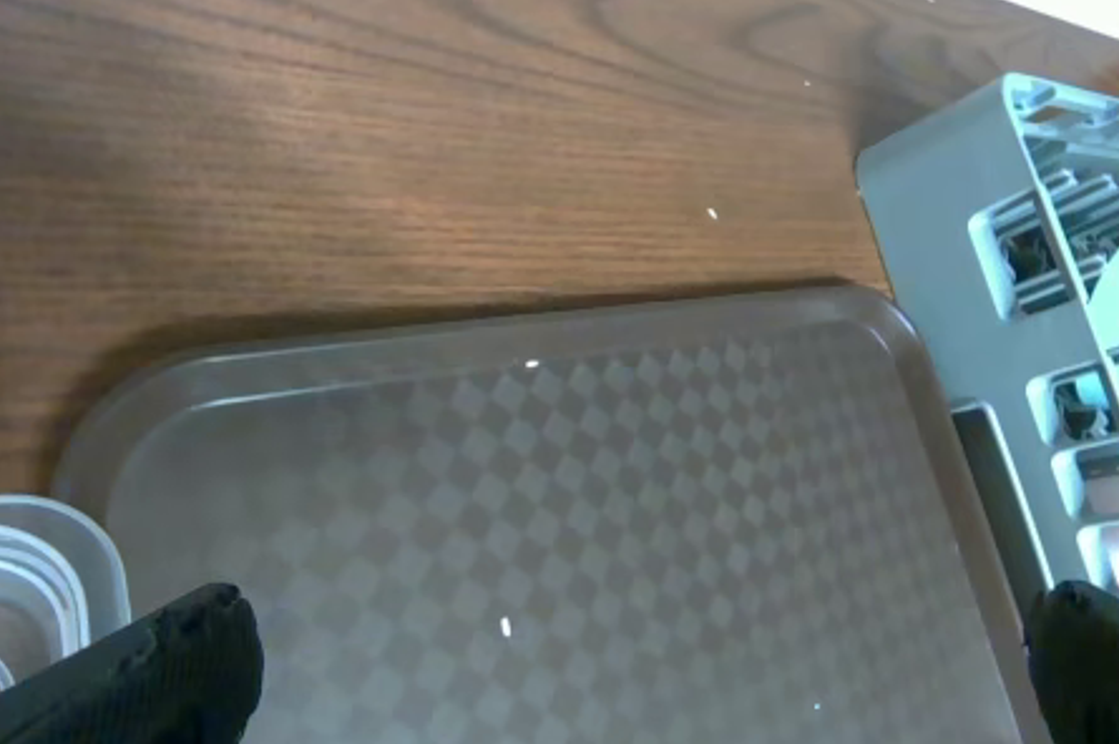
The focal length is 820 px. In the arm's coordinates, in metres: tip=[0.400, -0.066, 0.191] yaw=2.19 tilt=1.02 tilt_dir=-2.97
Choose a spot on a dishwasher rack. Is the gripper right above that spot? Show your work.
Dishwasher rack: at (1022, 182)
Where the gripper would land: (260, 668)
Gap right in the image: about 0.319 m
Gap up in the image: about 0.248 m
Image right, in the arm's axes = (cos(yaw), sin(yaw)) = (cos(2.19), sin(2.19)) = (-0.580, 0.814)
Image up, in the arm's axes = (-sin(yaw), cos(yaw)) = (-0.814, -0.580)
Move = gap right * image right + gap up * image up = 0.319 * (-0.580, 0.814) + 0.248 * (-0.814, -0.580) = (-0.387, 0.116) m
New position = tip + move = (0.400, -0.066) + (-0.387, 0.116) = (0.013, 0.050) m
Length of the move = sqrt((-0.387)^2 + 0.116^2) = 0.404 m
Lined up (within 0.02 m)? 0.404 >= 0.02, so no
